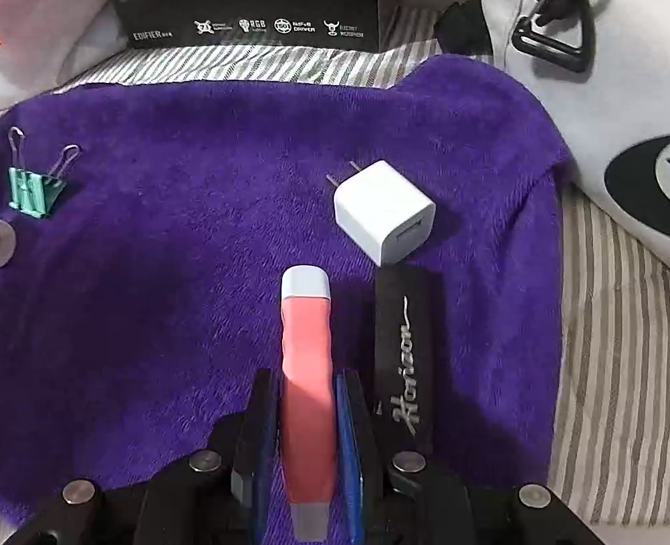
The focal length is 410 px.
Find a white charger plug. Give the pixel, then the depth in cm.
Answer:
[386,214], 14.3 cm

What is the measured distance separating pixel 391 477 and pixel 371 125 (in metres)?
0.141

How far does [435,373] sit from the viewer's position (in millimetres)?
136

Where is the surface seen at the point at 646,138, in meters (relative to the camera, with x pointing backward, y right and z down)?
(-0.118, 0.120, -0.051)

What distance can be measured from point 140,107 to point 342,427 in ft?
0.637

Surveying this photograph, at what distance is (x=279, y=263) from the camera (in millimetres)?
166

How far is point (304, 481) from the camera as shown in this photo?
0.103 metres

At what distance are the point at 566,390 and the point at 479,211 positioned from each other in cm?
8.1

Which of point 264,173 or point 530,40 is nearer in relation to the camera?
point 530,40

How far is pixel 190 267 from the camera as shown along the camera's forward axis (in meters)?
0.169

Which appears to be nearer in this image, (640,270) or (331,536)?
(331,536)

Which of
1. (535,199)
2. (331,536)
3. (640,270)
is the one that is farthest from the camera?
(640,270)

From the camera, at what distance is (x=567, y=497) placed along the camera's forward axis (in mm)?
116

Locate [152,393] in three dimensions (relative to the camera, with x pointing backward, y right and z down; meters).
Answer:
(-0.144, -0.071, 0.047)

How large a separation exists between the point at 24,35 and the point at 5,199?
137 millimetres

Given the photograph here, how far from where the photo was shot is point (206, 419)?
138 millimetres

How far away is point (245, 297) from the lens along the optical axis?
16.0cm

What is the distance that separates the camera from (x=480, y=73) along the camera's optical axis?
0.157 metres
